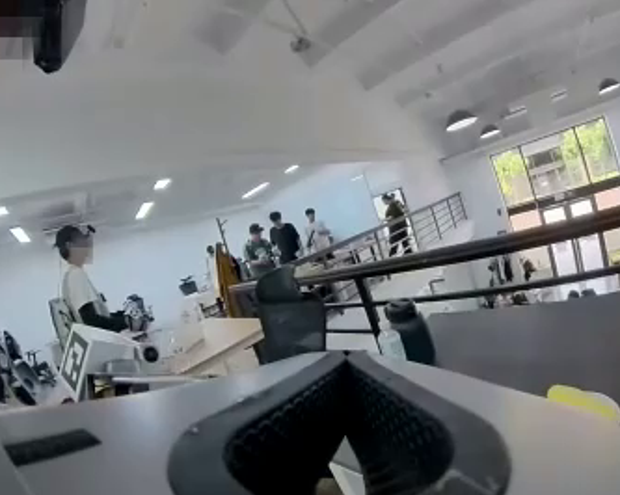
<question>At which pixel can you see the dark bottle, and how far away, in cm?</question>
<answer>(404, 334), 85 cm</answer>
